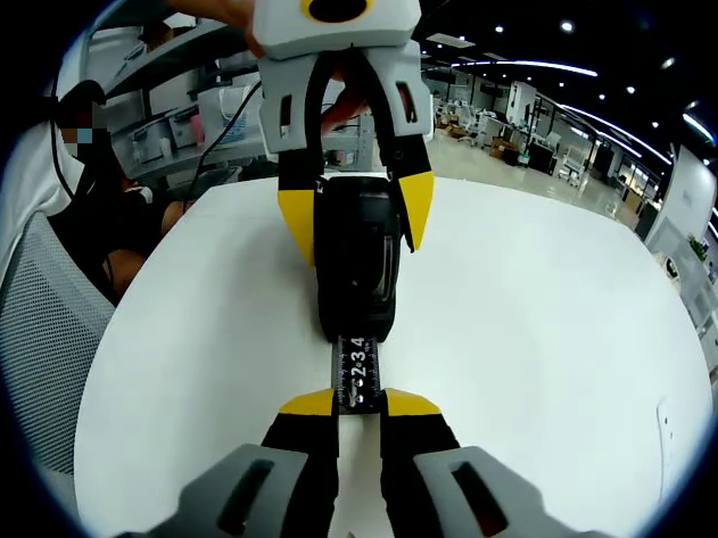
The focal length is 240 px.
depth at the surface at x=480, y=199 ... 0.326 meters
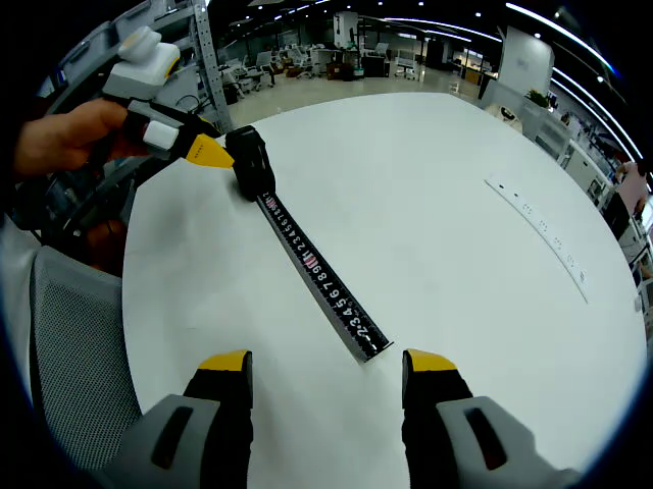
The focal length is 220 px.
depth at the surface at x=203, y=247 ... 0.229 meters
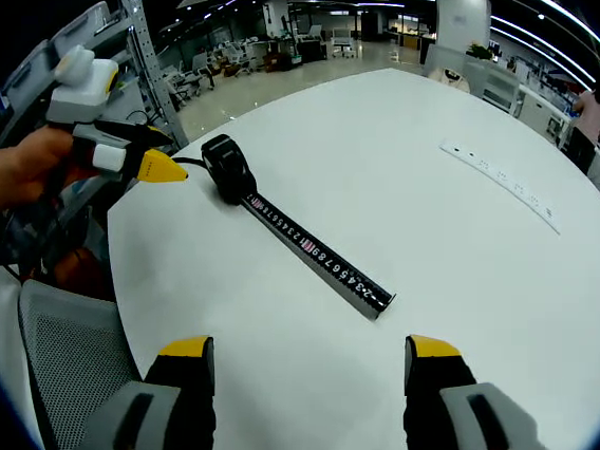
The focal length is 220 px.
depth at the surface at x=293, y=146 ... 0.385 meters
